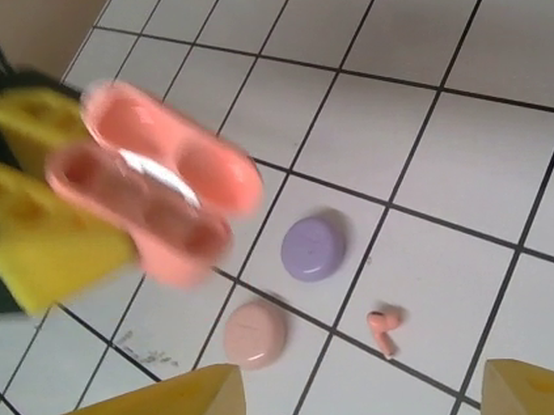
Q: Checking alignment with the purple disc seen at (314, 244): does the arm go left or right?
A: Left.
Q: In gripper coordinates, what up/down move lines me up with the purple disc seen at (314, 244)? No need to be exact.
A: Down: 13 cm.
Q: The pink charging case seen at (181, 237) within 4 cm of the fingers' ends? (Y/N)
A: N.
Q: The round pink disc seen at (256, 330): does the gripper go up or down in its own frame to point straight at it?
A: Down.
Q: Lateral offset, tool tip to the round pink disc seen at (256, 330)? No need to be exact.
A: Left: 7 cm.
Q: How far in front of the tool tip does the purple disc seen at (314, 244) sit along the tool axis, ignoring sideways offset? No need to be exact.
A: 26 cm.
